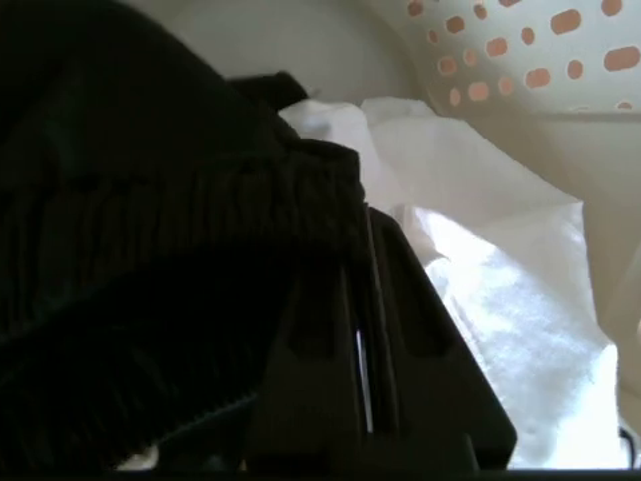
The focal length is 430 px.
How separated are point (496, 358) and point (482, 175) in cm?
12.5

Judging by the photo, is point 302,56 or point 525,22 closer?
point 525,22

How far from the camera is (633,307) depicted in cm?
24.6

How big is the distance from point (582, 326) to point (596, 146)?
0.549 feet

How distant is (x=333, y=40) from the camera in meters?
0.432

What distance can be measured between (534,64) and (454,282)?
24.2cm

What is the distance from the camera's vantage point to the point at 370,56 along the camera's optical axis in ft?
1.453

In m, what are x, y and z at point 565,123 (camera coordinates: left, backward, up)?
(-0.186, -0.330, 0.089)

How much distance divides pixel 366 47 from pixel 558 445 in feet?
1.261

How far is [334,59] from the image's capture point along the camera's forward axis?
0.433 m

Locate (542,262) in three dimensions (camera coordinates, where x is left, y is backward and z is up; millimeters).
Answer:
(-121, -238, -12)

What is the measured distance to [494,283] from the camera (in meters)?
0.209

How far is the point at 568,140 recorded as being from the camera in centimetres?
32.6

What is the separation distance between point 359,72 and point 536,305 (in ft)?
1.036

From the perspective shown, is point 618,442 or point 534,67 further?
point 534,67

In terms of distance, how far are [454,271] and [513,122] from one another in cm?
22.5

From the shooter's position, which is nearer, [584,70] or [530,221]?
[530,221]

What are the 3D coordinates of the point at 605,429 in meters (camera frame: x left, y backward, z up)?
(-0.128, -0.195, -0.085)

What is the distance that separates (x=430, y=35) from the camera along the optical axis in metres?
0.422

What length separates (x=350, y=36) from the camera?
43.6 cm

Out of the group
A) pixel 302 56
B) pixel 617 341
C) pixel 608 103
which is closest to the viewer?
pixel 617 341

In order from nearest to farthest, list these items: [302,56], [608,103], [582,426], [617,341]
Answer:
1. [582,426]
2. [617,341]
3. [608,103]
4. [302,56]

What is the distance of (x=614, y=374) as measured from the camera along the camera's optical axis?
195 mm
